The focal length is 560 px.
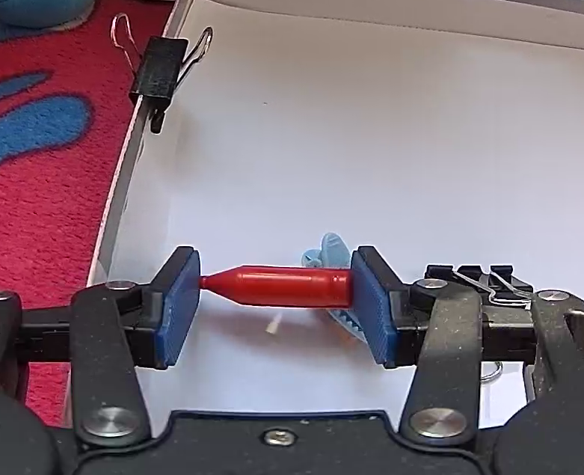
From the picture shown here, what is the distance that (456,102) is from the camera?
241mm

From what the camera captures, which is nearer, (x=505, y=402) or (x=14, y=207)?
(x=505, y=402)

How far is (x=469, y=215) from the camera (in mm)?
209

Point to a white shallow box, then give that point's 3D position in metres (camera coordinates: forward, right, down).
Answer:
(431, 132), at (0.229, 0.060, -0.044)

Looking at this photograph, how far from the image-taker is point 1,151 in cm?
20.1

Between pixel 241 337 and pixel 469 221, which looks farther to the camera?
pixel 469 221

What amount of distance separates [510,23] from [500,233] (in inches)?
5.04

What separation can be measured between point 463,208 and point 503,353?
11.7 centimetres

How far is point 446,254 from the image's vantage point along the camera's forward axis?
0.653ft

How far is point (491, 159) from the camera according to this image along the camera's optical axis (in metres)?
0.225

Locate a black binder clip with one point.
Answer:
(476,280)

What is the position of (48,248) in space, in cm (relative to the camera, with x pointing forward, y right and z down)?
(18.4, -8.5, 0.7)

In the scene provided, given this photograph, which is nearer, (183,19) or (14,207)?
(14,207)

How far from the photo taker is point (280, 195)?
20.4 cm

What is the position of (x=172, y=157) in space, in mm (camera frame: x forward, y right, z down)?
(204, -45, -29)

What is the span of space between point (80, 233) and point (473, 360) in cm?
15.0

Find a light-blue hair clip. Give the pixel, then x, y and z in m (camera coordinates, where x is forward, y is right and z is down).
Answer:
(324,250), at (0.189, 0.011, 0.004)

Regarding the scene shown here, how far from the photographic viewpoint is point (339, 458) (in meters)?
0.061

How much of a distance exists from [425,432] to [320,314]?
0.117 m

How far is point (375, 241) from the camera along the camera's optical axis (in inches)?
7.82
